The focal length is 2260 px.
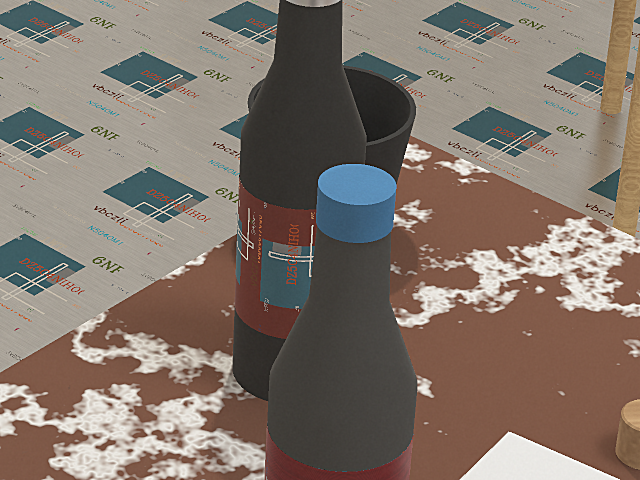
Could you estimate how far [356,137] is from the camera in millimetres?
1060

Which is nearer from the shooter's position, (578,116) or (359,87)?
(359,87)

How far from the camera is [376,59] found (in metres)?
3.074

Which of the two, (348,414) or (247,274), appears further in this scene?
(247,274)

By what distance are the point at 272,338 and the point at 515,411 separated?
12.9cm

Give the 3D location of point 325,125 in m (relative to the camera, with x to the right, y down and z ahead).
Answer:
(0.003, -0.053, 1.046)

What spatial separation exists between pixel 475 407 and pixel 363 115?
0.665ft

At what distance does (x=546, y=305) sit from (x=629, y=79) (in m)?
1.894

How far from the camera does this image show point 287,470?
0.910 m

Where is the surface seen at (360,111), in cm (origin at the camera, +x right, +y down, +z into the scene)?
(2.2, -7.1, 125.2)

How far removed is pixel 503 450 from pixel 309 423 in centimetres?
12.5

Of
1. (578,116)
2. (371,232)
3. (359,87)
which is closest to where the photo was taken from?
(371,232)

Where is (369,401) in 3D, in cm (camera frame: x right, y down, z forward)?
(1.9, 6.3, 88.6)

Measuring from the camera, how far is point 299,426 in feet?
2.932

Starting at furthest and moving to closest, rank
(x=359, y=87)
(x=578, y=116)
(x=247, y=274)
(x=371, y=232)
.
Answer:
(x=578, y=116) → (x=359, y=87) → (x=247, y=274) → (x=371, y=232)

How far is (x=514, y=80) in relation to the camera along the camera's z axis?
9.986 feet

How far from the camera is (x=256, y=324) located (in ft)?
3.625

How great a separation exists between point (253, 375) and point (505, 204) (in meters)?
0.237

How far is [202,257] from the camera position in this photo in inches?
48.47

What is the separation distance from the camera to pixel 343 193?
855mm

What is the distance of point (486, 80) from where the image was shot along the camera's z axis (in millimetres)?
3040

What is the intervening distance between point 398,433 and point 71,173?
1.922 metres

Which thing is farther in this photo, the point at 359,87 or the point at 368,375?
the point at 359,87
